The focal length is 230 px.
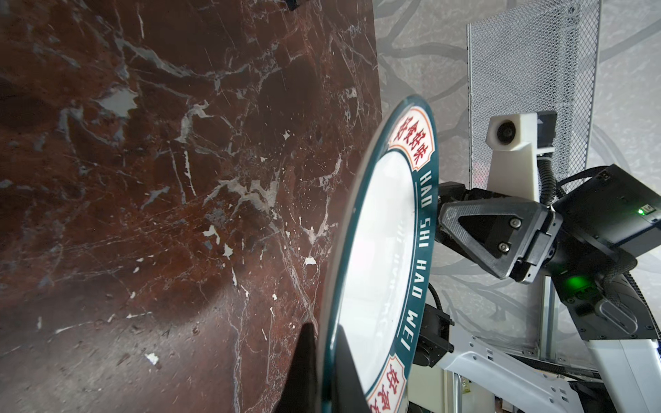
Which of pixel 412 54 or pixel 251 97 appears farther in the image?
pixel 412 54

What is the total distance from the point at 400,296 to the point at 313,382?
0.499 ft

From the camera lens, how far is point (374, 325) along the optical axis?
0.536 feet

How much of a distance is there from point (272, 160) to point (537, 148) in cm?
25.4

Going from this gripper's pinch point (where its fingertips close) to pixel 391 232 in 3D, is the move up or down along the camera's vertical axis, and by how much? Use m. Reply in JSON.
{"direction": "up", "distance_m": 0.031}

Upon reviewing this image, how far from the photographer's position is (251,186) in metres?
0.233

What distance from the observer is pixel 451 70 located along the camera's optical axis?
1.841 ft

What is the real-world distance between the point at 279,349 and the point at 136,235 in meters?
0.191

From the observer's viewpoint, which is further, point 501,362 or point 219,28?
point 501,362

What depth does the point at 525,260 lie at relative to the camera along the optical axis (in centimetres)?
19.7

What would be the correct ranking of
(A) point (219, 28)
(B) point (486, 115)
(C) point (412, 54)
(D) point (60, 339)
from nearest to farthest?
(D) point (60, 339) → (A) point (219, 28) → (B) point (486, 115) → (C) point (412, 54)

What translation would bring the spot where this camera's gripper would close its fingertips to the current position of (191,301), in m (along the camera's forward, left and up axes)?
(0.087, 0.107, -0.019)

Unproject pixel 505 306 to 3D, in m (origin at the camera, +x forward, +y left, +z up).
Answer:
(0.643, -0.488, -0.263)

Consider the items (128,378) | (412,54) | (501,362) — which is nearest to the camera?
(128,378)

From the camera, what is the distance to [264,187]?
0.248 meters

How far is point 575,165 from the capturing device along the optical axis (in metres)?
0.471

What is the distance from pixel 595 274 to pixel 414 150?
23.6cm

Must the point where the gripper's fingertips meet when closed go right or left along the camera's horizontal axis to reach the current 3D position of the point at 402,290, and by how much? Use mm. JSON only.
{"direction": "right", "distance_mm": 66}

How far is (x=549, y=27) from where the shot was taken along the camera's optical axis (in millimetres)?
450

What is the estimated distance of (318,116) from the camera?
34.4cm

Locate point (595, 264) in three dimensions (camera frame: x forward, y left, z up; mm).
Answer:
(230, -264, -55)

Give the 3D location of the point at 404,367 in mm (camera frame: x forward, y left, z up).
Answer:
(191, -62, -124)

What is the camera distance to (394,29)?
0.593 m

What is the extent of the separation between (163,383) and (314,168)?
256 millimetres

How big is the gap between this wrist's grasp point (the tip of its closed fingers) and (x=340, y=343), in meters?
0.017

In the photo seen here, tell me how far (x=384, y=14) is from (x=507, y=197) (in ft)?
1.941

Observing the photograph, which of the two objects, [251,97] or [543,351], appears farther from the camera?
[543,351]
